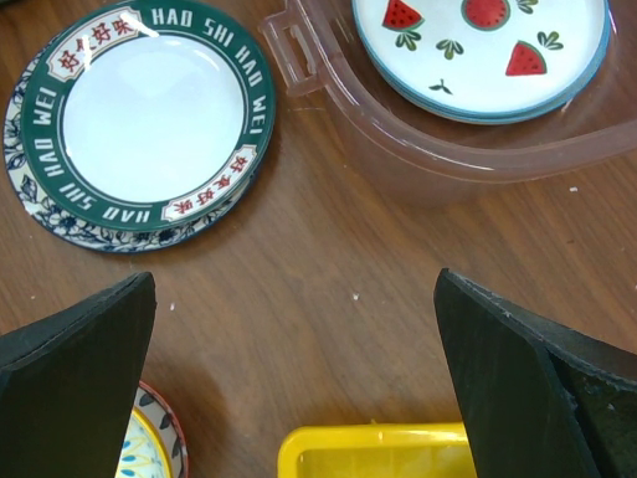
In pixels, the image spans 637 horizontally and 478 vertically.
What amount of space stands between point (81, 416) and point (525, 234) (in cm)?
35.9

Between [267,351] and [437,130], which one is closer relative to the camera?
[267,351]

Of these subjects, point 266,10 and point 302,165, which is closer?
point 302,165

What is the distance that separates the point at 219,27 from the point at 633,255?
1.224ft

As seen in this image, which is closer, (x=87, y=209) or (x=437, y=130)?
(x=87, y=209)

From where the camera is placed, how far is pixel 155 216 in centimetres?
35.6

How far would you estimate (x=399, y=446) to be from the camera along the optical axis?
29.4 cm

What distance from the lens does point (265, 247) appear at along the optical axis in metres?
0.381

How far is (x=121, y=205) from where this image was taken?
1.192 feet

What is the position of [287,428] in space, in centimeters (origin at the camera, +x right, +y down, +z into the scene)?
(-2.3, 13.7, 35.5)

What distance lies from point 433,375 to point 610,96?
274 millimetres

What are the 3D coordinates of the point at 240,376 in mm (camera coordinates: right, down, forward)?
(-58, 102, 361)

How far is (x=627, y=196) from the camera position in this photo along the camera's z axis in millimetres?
394

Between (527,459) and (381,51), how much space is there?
35.1cm

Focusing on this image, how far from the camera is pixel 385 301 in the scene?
1.228ft

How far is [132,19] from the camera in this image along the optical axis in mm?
391

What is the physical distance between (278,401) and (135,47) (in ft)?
1.007

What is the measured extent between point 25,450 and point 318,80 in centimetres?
21.5

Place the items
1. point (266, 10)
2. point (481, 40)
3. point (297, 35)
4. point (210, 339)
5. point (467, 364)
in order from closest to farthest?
point (467, 364) → point (297, 35) → point (210, 339) → point (481, 40) → point (266, 10)

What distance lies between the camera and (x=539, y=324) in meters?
0.101

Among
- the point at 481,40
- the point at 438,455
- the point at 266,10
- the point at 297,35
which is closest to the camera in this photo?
the point at 297,35

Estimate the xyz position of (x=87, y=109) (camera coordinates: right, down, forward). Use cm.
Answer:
(-18.9, -10.5, 38.6)

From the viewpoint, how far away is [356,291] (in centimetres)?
37.5
